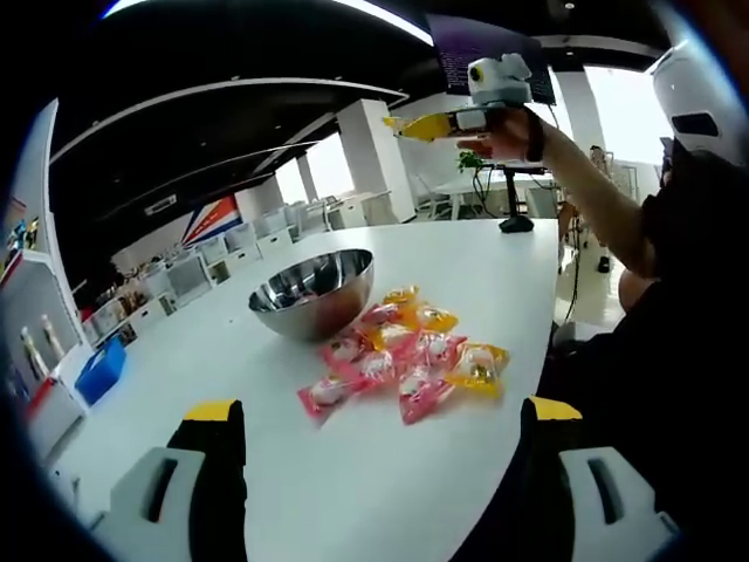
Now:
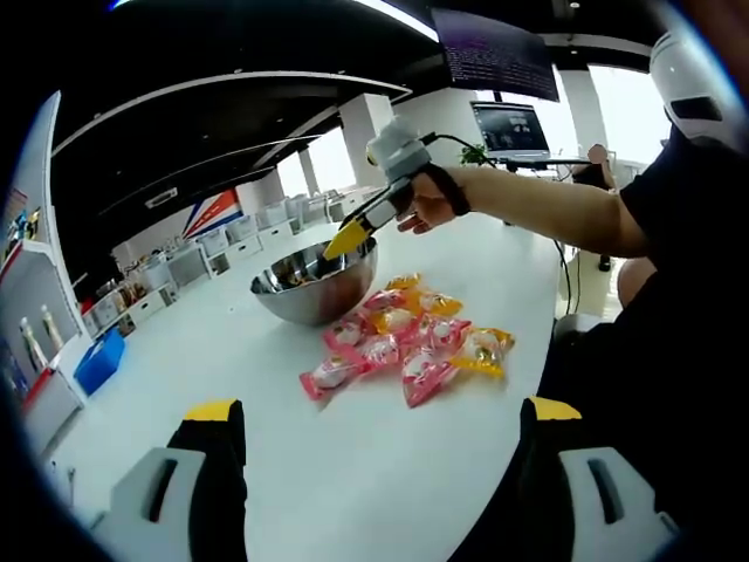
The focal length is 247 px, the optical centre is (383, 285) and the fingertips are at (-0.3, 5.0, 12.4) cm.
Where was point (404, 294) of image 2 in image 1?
[401, 309]
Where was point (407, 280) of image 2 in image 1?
[404, 294]
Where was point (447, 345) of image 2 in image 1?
[443, 363]
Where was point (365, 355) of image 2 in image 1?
[362, 372]
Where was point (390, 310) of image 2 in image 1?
[386, 326]
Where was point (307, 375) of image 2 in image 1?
[305, 391]
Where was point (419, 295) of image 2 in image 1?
[416, 310]
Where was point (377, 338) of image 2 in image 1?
[374, 355]
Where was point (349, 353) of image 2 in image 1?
[346, 369]
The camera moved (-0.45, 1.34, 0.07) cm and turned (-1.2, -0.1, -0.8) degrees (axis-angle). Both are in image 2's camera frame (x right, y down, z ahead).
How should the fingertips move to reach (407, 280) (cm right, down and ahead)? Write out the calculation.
Match in image 1: (404, 294)
Lens distortion: small
Corrected for the turn = (404, 294) rotated by (1.2, 0.1, 0.8) degrees = (404, 289)
Parallax in y = 289 - 280 = 9 px, too small to triangulate
Depth ~ 37.1 cm
Right of the camera = (x - centre x) * depth / focal length = (407 - 383) * 37.1 / 247 = 3.6 cm
Down from the camera = (y - centre y) * depth / focal length = (280 - 285) * 37.1 / 247 = -0.8 cm
From the fingertips = (right, down, depth) - fingertips = (3.6, -0.8, 37.1) - (-0.3, 5.0, 12.4) = (3.9, -5.8, 24.7) cm
Would the fingertips close on that exact spot? no
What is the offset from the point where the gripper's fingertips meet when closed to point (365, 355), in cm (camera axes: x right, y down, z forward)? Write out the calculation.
Match in image 1: (362, 372)
Lens distortion: too large to triangulate
Depth ~ 24.3 cm
Right of the camera ~ -1.8 cm
Down from the camera ~ 7.1 cm
From the fingertips = (right, down, depth) - fingertips = (-1.8, 7.1, 24.3) - (-0.3, 5.0, 12.4) = (-1.5, 2.1, 11.9) cm
Would the fingertips close on that exact spot? no
